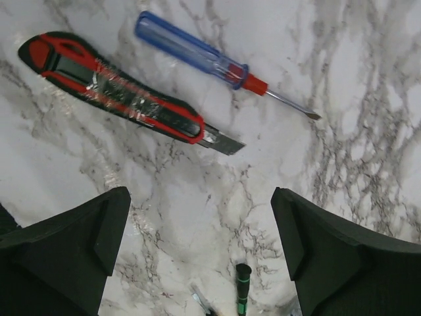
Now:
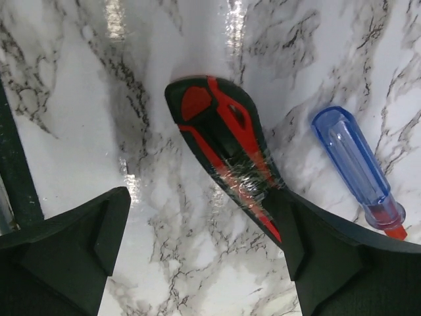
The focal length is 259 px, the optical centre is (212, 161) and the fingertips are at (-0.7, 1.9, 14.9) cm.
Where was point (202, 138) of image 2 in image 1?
[61, 76]
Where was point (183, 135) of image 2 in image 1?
[50, 80]
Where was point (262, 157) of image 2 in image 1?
[109, 70]
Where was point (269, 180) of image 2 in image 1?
[128, 85]
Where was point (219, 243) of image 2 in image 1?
[146, 166]
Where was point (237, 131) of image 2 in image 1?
[79, 59]
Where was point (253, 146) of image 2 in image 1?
[97, 65]
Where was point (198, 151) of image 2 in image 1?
[66, 87]
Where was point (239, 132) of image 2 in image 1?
[80, 59]
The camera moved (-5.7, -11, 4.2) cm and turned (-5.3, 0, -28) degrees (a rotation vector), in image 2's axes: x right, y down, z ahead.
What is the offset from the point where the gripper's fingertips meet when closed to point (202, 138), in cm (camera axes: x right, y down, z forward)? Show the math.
In image 1: (61, 76)
Lens distortion: small
With the camera's turn undone = (61, 76) rotated by (5.3, 0, 28) degrees = (120, -16)
Disparity in y = -16 − 138 = -154 px
Pixels from centre = -16 − 161 = -177 px
Depth = (focal length × move down − pixels from centre × move ahead) ÷ disparity = (259 × (-11) − (-177) × 4.2) ÷ (-154) = (-2849 − (-743.4)) ÷ (-154) = -2105.6 ÷ (-154) = 13.7 cm
Right of the camera = (x − centre x) × depth ÷ focal length = (202 − 212) × 13.7 ÷ 259 = -0.5 cm
Down from the camera = (y − centre y) × depth ÷ focal length = (138 − 161) × 13.7 ÷ 259 = -1.2 cm
Offset = (right, down, depth) − fingertips = (-0.5, -1.2, 13.7) − (-0.7, 1.9, 14.9) = (0.2, -3.1, -1.2) cm
If I closed now, would that point be between the fingertips? no
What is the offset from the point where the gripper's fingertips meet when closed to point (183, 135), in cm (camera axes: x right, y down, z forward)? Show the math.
In image 1: (50, 80)
Lens distortion: small
With the camera's turn undone = (50, 80) rotated by (5.3, 0, 28) degrees = (108, -17)
Disparity in y = -17 − 135 = -152 px
Pixels from centre = -17 − 161 = -178 px
Depth = (focal length × move down − pixels from centre × move ahead) ÷ disparity = (259 × (-11) − (-178) × 4.2) ÷ (-152) = (-2849 − (-747.6)) ÷ (-152) = -2101.4 ÷ (-152) = 13.8 cm
Right of the camera = (x − centre x) × depth ÷ focal length = (183 − 212) × 13.8 ÷ 259 = -1.5 cm
Down from the camera = (y − centre y) × depth ÷ focal length = (135 − 161) × 13.8 ÷ 259 = -1.4 cm
Offset = (right, down, depth) − fingertips = (-1.5, -1.4, 13.8) − (-0.7, 1.9, 14.9) = (-0.8, -3.3, -1.1) cm
If I closed now, would that point be between the fingertips? no
